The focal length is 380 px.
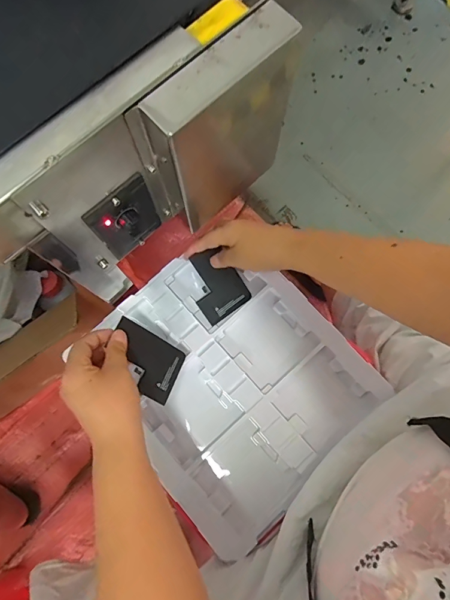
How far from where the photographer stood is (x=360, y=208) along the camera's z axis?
104.8 centimetres

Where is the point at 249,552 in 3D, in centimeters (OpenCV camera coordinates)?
(2.7, 28.1, 41.9)

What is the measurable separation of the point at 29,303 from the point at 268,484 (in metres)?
0.515

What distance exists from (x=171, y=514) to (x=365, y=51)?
1374 millimetres

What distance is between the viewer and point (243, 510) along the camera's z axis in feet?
1.433

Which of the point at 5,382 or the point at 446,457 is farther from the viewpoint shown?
the point at 5,382

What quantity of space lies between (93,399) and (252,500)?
233mm

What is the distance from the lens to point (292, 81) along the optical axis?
3.603ft

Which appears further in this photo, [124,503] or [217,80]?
[124,503]

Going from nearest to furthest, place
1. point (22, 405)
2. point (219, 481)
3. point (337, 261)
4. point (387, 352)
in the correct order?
point (337, 261) < point (219, 481) < point (387, 352) < point (22, 405)

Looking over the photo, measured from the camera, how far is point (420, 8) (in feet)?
3.863

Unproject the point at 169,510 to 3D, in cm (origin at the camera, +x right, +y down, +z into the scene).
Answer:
(-4.5, 16.8, 30.1)

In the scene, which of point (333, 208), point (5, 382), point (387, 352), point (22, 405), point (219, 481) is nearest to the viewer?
point (219, 481)

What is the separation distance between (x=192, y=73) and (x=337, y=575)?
392 millimetres

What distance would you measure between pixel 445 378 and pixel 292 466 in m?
0.199

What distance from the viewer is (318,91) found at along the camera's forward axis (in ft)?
3.691

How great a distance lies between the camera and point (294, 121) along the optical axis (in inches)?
43.00

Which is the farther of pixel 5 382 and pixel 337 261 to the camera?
pixel 5 382

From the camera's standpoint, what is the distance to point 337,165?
3.566ft

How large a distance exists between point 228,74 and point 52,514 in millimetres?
1013

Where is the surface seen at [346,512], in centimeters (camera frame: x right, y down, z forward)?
(11.5, 20.0, 35.5)

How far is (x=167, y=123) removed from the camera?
0.797 feet

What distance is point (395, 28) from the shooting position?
3.890 ft
